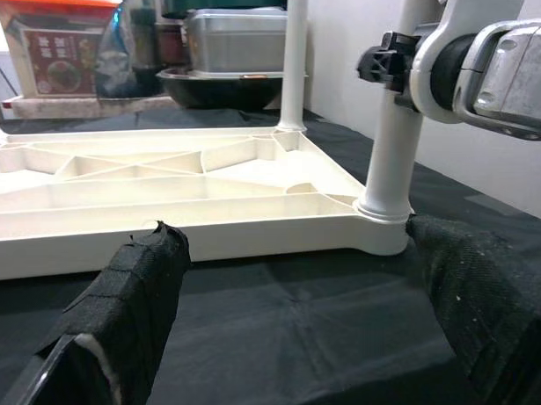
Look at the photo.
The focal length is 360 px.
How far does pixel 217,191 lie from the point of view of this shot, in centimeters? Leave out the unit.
36.8

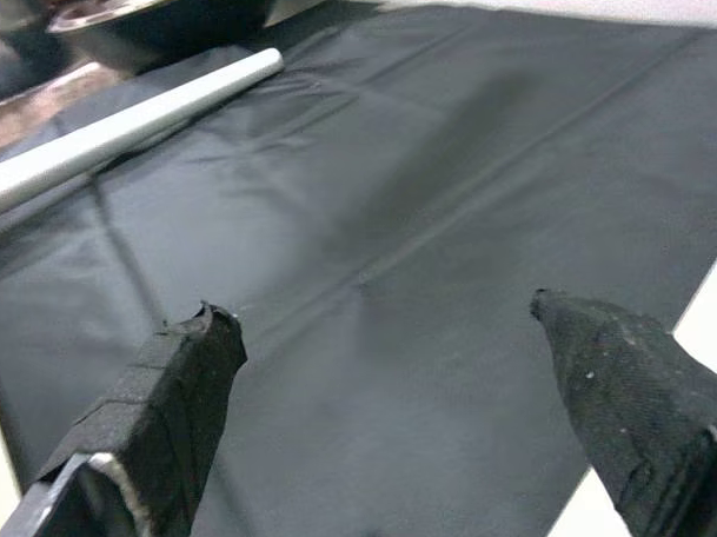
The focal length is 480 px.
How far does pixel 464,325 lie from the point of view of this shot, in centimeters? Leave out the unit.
22.8

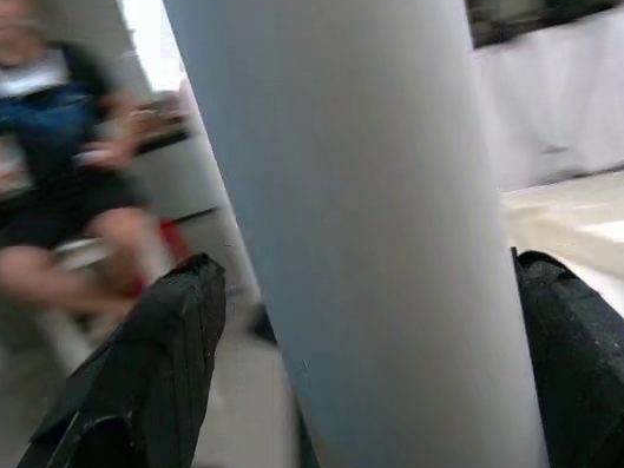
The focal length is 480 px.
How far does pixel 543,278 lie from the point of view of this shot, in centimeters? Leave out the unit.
8.2

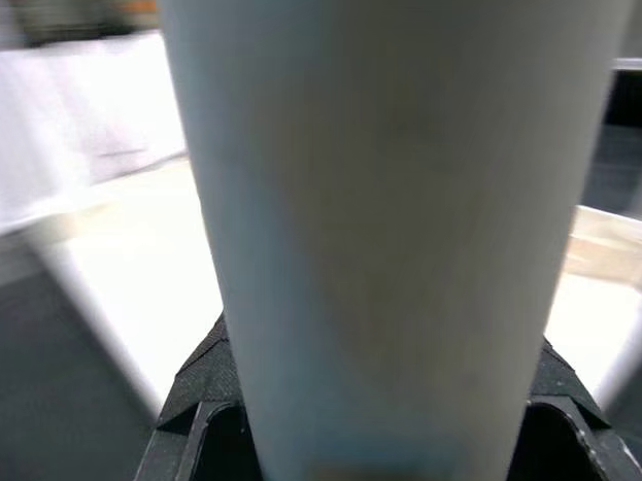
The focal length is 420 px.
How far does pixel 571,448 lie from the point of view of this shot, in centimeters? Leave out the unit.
6.2

